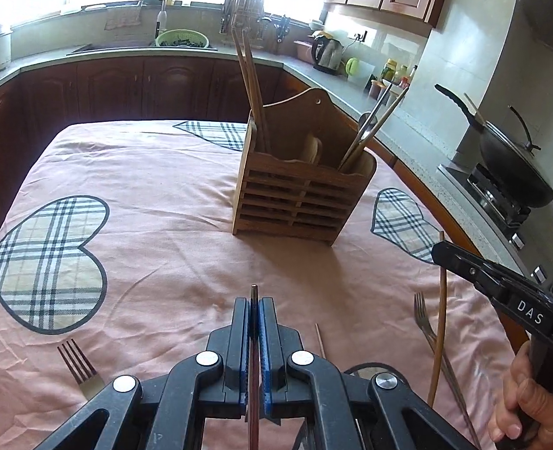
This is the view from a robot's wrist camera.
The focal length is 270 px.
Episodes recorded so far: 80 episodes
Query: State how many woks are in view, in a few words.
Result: One wok
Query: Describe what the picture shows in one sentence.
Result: A black gripper reaches over a cloth-covered table with a wooden utensil holder, forks and thin sticks in a kitchen, while a hand grips a black device at the right.
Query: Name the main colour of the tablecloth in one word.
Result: Pink
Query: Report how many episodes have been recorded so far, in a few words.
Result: 80 episodes
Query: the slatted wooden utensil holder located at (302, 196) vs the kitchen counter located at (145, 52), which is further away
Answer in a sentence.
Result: Of the slatted wooden utensil holder located at (302, 196) and the kitchen counter located at (145, 52), the one with the larger depth is the kitchen counter.
